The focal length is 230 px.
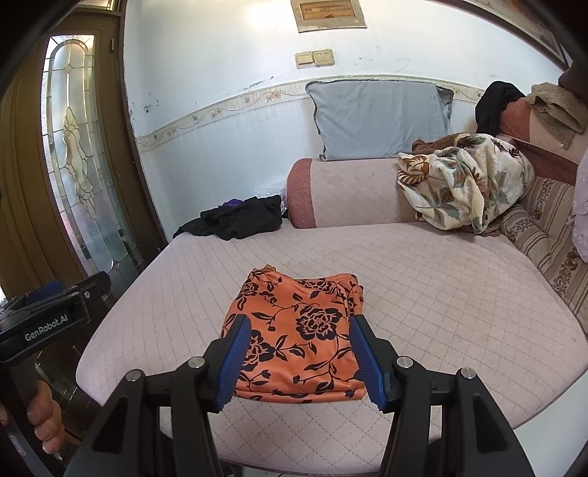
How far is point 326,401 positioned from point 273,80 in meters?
1.151

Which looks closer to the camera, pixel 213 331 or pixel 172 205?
pixel 213 331

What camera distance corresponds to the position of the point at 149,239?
3.522ft

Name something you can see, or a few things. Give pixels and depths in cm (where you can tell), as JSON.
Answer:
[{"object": "grey pillow", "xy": [377, 113], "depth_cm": 72.9}, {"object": "floral blanket", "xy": [467, 184], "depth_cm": 49.8}, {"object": "striped cushion", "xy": [551, 235]}]

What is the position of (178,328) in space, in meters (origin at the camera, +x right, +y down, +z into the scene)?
(-0.262, 0.157, 0.424)

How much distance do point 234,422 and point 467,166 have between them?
0.851 m

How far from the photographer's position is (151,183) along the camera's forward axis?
106.1 cm

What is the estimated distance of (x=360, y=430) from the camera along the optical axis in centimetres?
22.1

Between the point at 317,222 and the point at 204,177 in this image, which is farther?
the point at 204,177

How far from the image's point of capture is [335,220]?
0.786 m

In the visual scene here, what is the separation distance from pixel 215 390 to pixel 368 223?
0.778 metres

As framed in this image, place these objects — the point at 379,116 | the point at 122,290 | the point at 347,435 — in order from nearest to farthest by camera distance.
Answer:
the point at 347,435 → the point at 379,116 → the point at 122,290

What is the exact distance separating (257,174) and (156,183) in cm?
64.8

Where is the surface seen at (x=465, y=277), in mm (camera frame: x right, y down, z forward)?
(397, 48, 424)

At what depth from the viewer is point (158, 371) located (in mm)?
326

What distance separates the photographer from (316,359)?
282 mm

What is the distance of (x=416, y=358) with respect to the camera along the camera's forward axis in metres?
0.296

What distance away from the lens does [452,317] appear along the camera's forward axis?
342 mm
